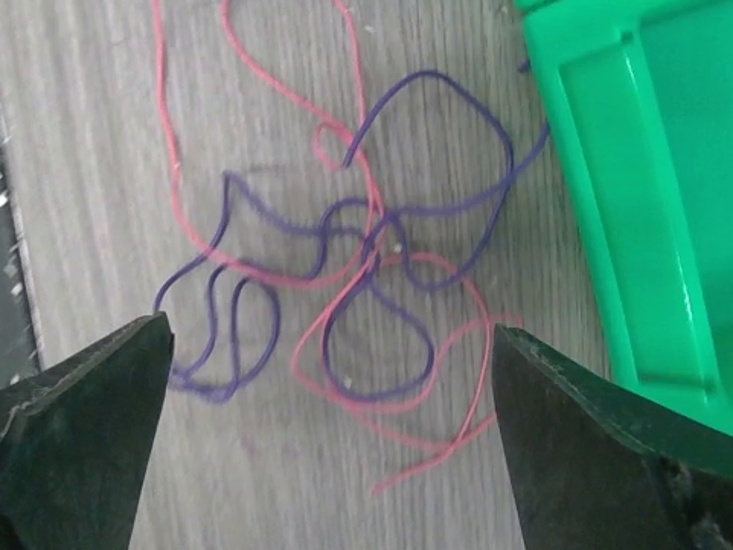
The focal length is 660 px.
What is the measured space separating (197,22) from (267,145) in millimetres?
44

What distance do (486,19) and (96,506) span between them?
172mm

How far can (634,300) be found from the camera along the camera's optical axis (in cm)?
18.0

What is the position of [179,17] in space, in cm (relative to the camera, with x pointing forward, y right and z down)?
(20.4, -5.9, -8.2)

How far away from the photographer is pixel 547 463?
11.2cm

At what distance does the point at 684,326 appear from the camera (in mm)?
174

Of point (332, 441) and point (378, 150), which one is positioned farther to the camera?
point (332, 441)

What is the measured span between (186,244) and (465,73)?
0.106 m

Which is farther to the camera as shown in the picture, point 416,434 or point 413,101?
point 416,434

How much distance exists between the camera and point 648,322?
0.180 metres

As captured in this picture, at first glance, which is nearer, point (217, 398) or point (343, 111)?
point (343, 111)

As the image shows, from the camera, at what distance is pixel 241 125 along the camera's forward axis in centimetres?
21.1

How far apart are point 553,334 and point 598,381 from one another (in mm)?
118

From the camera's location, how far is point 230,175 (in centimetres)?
21.4

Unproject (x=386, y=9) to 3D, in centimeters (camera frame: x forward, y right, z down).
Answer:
(20.3, 0.6, -8.2)

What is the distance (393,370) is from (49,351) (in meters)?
0.121

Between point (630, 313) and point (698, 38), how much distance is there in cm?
8.8

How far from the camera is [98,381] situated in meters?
0.106

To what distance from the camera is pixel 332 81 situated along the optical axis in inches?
8.18

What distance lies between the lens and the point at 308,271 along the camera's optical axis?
220mm

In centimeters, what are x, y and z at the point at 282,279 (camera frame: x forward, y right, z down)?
(22.1, -2.8, 0.1)
